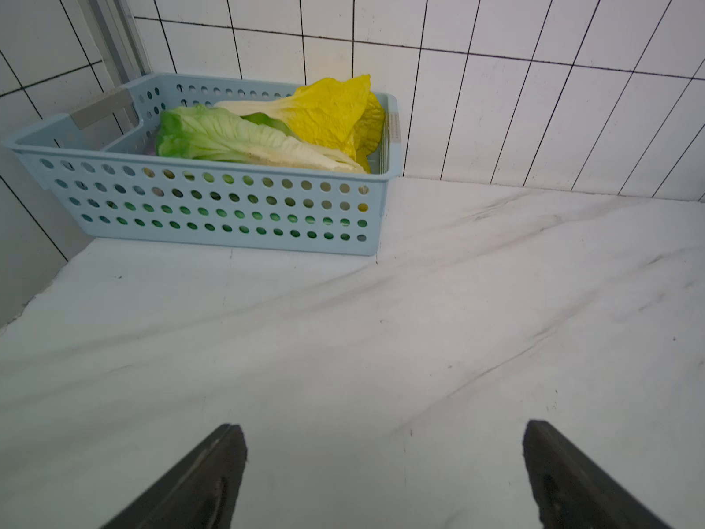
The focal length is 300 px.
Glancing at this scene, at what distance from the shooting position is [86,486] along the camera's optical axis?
0.16 m

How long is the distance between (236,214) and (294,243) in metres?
0.05

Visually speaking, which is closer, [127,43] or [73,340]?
[73,340]

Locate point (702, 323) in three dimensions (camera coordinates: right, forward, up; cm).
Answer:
(31.1, 24.0, -4.9)

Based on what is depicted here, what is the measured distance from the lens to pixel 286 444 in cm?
17.1

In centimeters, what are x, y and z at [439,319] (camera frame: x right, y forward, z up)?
(7.1, 23.5, -4.2)

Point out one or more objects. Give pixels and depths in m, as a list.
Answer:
- light blue perforated basket [212, 215]: 0.267 m

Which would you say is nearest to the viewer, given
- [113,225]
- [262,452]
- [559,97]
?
[262,452]

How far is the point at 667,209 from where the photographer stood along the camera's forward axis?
1.229 feet

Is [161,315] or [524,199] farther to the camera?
[524,199]

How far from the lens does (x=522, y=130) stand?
385 mm

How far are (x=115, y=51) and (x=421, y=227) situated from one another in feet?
1.30

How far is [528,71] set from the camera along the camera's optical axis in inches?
13.37

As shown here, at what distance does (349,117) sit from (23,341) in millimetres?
292

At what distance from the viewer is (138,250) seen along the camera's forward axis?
0.28 meters

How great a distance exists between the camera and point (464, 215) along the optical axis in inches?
13.52

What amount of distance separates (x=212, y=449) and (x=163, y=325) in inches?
6.83

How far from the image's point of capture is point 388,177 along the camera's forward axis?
0.739 ft
